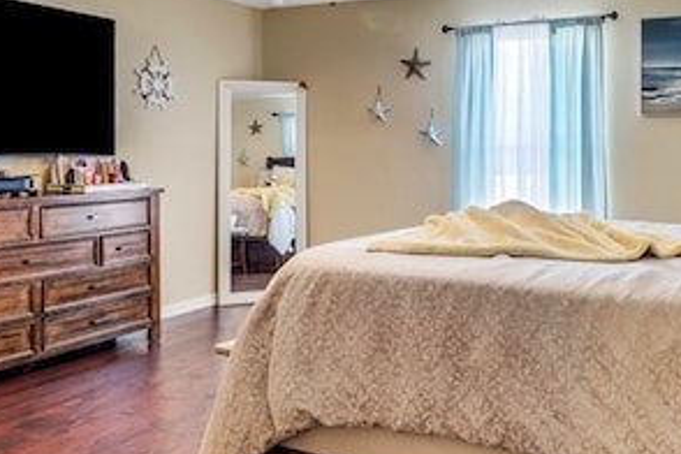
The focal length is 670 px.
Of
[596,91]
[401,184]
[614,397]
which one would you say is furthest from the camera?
[401,184]

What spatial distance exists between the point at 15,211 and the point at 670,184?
392 cm

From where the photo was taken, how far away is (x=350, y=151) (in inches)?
221

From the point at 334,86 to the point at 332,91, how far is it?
4cm

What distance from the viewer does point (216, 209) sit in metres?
5.80

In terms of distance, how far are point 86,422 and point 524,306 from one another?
98.2 inches

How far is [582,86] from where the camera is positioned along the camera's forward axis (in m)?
4.44

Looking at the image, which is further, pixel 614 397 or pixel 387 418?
pixel 387 418

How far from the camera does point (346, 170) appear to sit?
222 inches

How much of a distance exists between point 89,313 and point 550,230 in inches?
125

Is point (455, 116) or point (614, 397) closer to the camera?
point (614, 397)

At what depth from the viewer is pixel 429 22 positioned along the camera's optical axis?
5.14 metres

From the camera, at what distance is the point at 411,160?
5328 mm

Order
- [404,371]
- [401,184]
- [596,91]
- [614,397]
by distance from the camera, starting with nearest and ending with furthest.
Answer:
1. [614,397]
2. [404,371]
3. [596,91]
4. [401,184]

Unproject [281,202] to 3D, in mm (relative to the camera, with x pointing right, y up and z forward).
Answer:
(-469, 226, 6127)

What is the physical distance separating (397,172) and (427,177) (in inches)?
10.8

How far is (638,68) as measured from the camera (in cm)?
428

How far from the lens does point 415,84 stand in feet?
17.2

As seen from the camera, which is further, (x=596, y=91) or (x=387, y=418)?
(x=596, y=91)

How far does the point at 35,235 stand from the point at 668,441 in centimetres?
364

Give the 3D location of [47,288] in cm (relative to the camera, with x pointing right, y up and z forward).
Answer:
(-159, -33, 418)

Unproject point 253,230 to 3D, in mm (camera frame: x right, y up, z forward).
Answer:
(-709, -18, 6193)

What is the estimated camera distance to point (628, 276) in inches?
61.0
